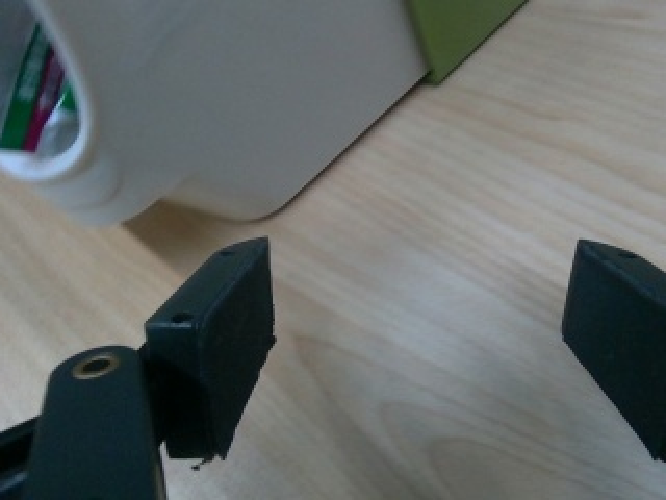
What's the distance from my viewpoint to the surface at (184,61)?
Around 10.3cm
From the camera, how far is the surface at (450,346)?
Around 12.2cm
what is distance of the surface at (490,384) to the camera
Around 11.4cm
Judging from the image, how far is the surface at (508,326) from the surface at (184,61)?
Around 10.5cm
